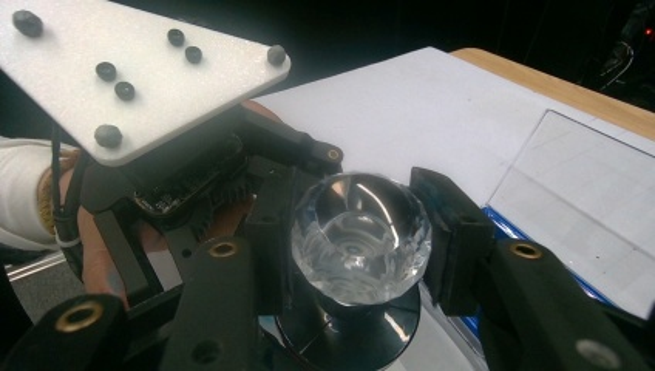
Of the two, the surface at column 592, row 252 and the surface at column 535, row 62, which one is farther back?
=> The surface at column 535, row 62.
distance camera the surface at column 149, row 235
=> 13.4 cm.
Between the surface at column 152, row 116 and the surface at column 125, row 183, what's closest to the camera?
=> The surface at column 152, row 116.
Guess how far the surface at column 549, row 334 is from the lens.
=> 4.9 cm.
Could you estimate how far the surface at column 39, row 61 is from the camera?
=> 8.2 cm.
